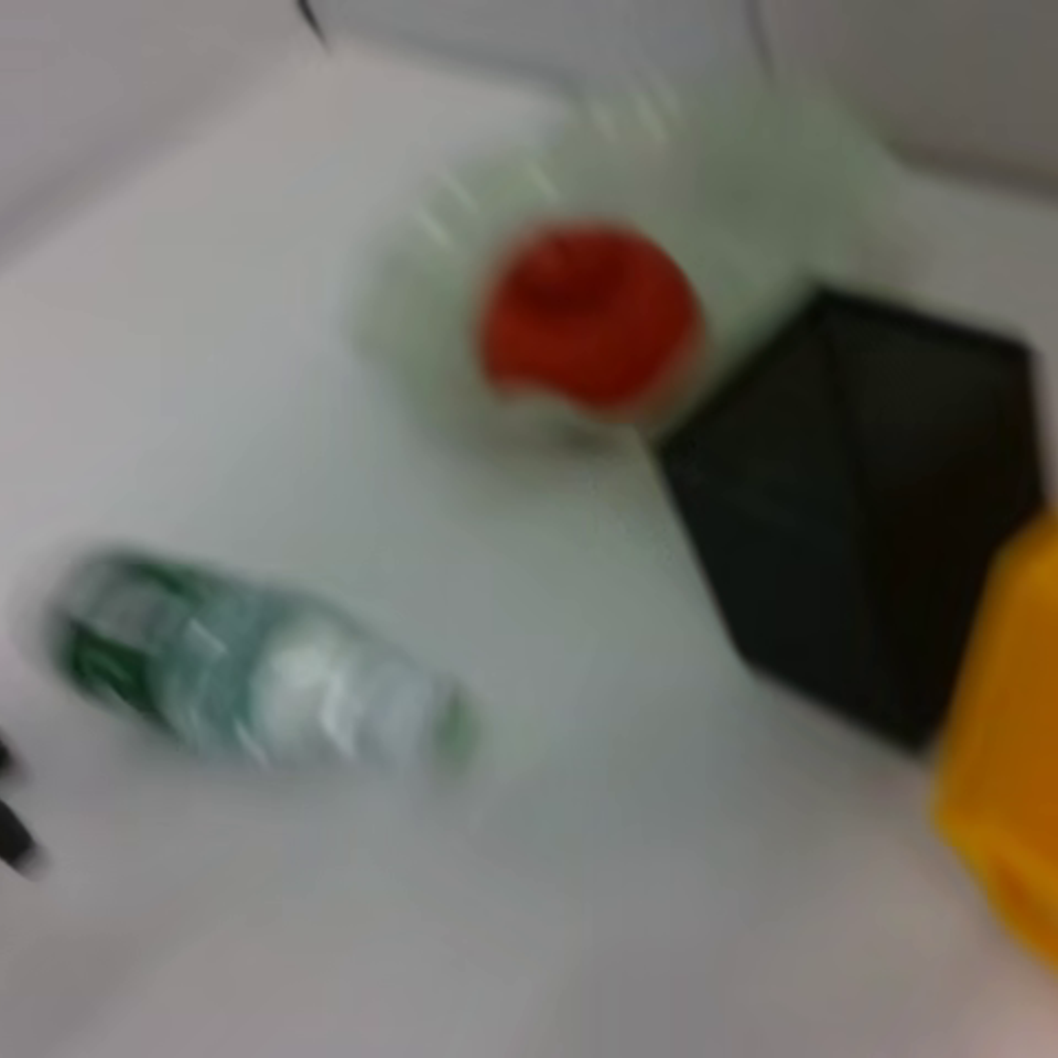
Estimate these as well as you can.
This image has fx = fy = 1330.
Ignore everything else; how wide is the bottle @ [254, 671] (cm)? 5.9 cm
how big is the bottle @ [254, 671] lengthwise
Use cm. 14.7 cm
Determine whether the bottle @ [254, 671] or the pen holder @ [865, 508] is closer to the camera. the pen holder
